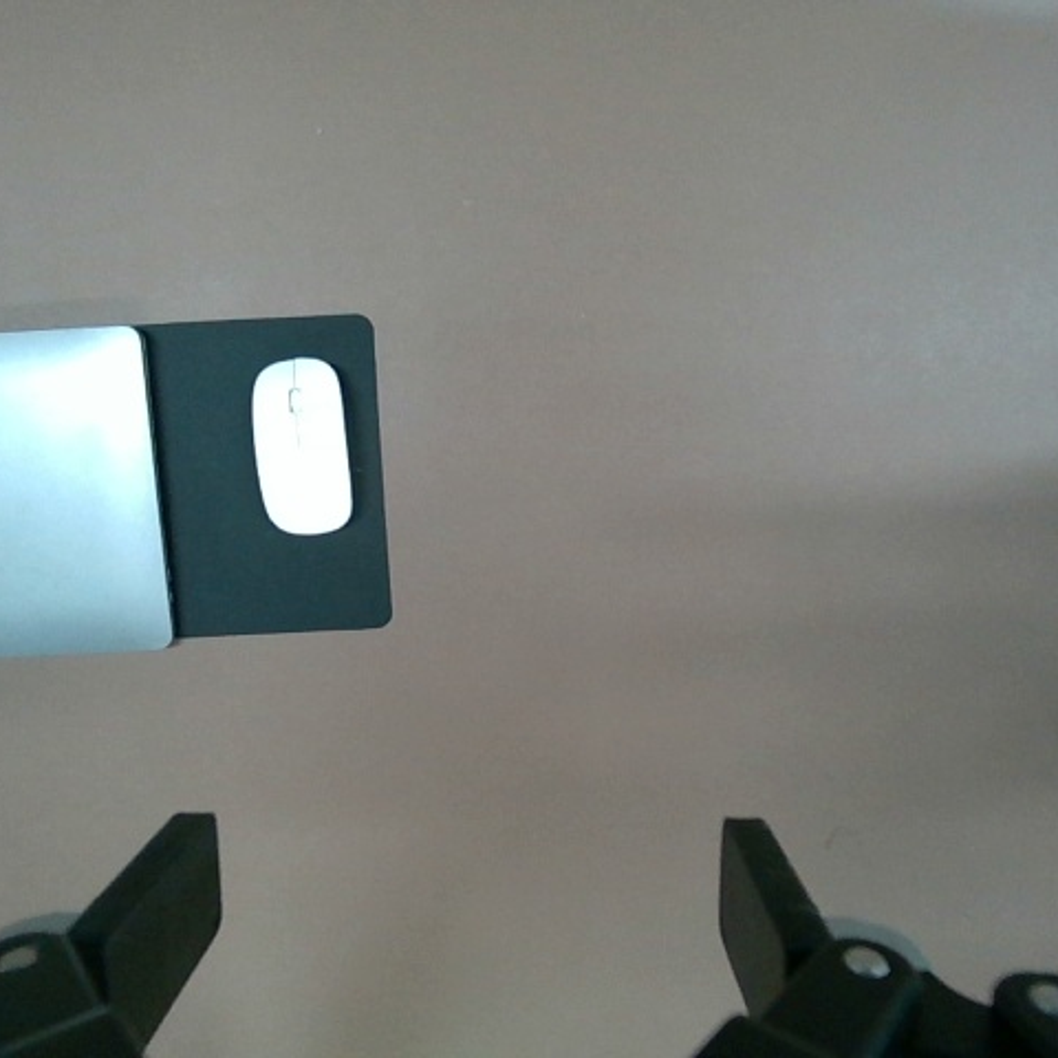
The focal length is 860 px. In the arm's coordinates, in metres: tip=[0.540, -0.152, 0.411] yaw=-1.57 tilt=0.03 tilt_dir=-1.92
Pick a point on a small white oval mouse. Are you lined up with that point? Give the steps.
Small white oval mouse: at (298, 402)
Going straight down, the gripper lands at: (488, 569)
Gap right in the image ~ -0.119 m
Gap up in the image ~ 0.114 m
Image right, in the arm's axes = (cos(yaw), sin(yaw)) = (cos(-1.57), sin(-1.57)) = (0.001, -1.000)
Image up, in the arm's axes = (-sin(yaw), cos(yaw)) = (1.000, 0.001)
Move = gap right * image right + gap up * image up = -0.119 * (0.001, -1.000) + 0.114 * (1.000, 0.001) = (0.114, 0.119) m
New position = tip + move = (0.540, -0.152) + (0.114, 0.119) = (0.654, -0.033) m
Distance to move = sqrt(0.114**2 + 0.119**2) = 0.165 m
Lined up (within 0.02 m)? 0.165 >= 0.02, so no
